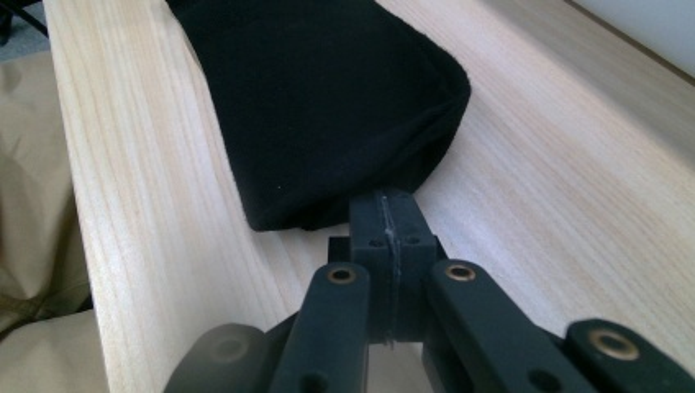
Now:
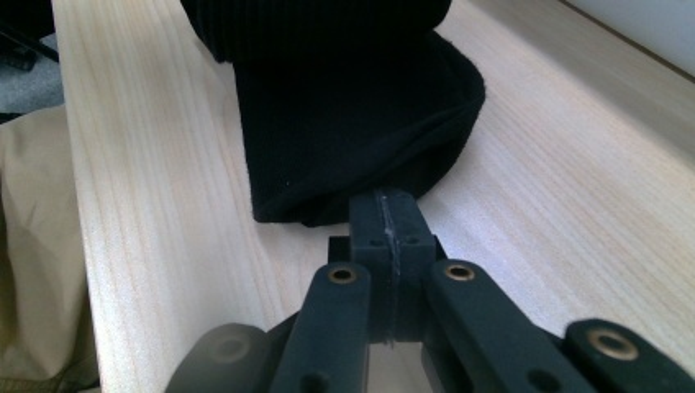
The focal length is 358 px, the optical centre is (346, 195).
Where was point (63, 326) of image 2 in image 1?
[43, 251]
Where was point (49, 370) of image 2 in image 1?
[28, 291]
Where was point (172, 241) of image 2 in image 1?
[143, 129]
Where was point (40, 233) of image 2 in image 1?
[24, 163]
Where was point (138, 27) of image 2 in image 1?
out of view
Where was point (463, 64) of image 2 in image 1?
moved
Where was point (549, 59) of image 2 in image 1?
out of view
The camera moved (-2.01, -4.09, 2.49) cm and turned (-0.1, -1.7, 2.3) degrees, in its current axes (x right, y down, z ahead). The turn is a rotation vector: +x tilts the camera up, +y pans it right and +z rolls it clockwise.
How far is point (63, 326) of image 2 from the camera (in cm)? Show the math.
In image 1: (43, 251)
Lens distortion: small
Without the rotation = (43, 251) rotated by (0.1, 1.7, -2.3) degrees = (63, 261)
Shift in y = 261 - 326 = -65 px
Pixels from centre = 261 - 195 = 66 px
Depth = (focal length × move down - pixels from centre × move ahead) / shift = (358 × (-4.09) - 66 × 2.49) / (-65) = (-1464.22 - 164.34) / (-65) = -1628.56 / (-65) = 25.1 cm
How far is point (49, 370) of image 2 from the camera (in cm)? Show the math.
In image 1: (28, 291)
Lens distortion: small
Without the rotation = (28, 291) rotated by (0.1, 1.7, -2.3) degrees = (51, 300)
Shift in y = 300 - 370 = -70 px
Pixels from centre = 300 - 195 = 105 px
Depth = (focal length × move down - pixels from centre × move ahead) / shift = (358 × (-4.09) - 105 × 2.49) / (-70) = (-1464.22 - 261.45) / (-70) = -1725.67 / (-70) = 24.7 cm
